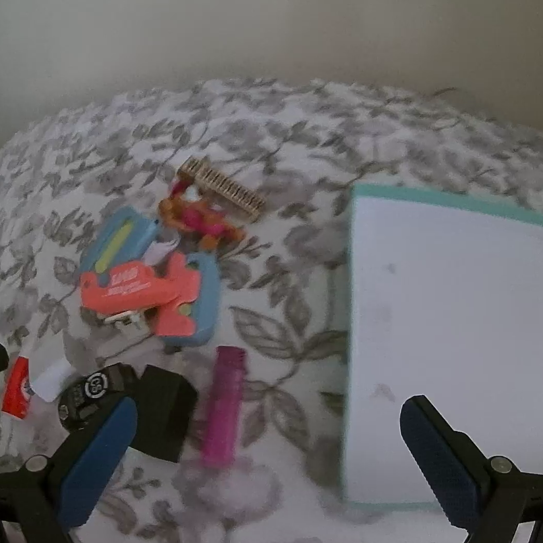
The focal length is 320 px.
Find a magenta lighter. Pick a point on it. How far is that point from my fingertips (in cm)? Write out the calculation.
Where the fingertips would meet: pixel (268, 390), depth ≈ 12.9 cm
Magenta lighter: pixel (229, 368), depth ≈ 19.9 cm
Ahead = object depth - fingertip depth = 19.9 - 12.9 = 7.0 cm
Right of the fingertips ≈ -2.4 cm
Down from the fingertips ≈ 0.6 cm
Straight-line distance = sqrt(ahead^2 + right^2 + down^2) = sqrt(7.0^2 + (-2.4)^2 + 0.6^2) = 7.4 cm
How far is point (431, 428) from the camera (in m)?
0.08
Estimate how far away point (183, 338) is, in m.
0.21
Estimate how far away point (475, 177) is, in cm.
27.6
